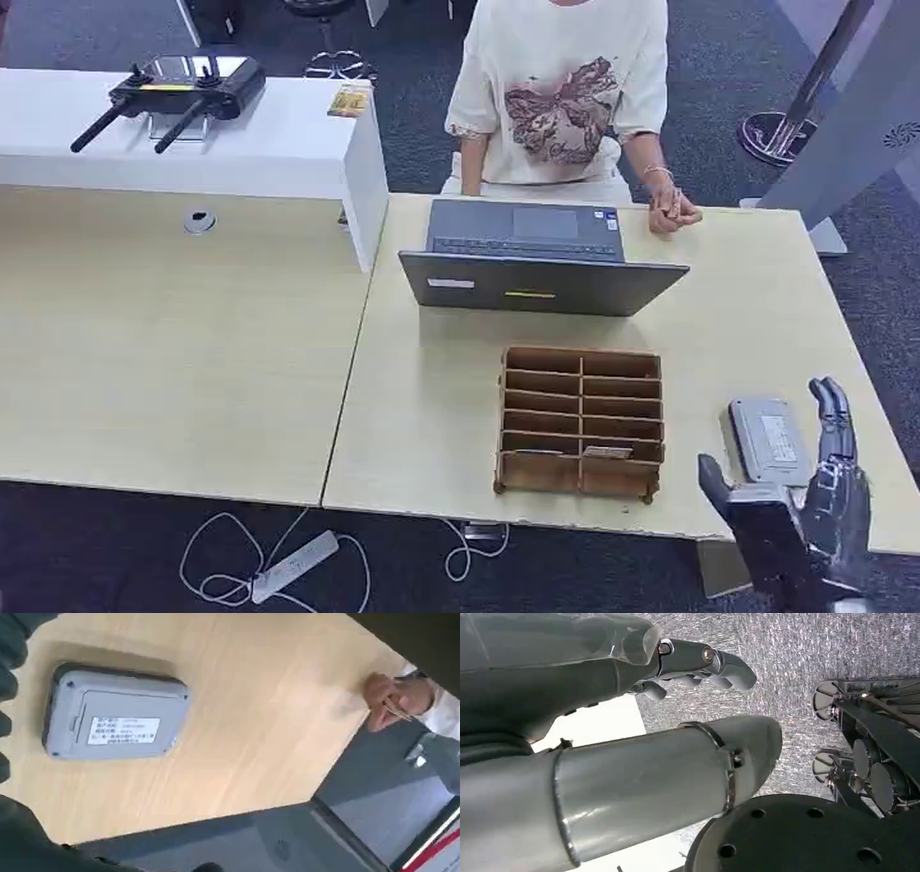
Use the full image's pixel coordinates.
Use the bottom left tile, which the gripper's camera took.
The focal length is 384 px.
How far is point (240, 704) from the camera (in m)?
0.474
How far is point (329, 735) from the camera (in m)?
0.682
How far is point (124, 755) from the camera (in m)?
0.377
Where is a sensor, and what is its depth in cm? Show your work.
Position in the image: (115, 711)
Endpoints: (48, 708), (181, 726)
Span in the image = √((181 - 48)² + (726 - 708)²) = 134 px
Physical span ≈ 12.6 cm
Distance from the camera = focal length × physical span / span in the image = 384 × 12.6 / 134 = 36.1 cm
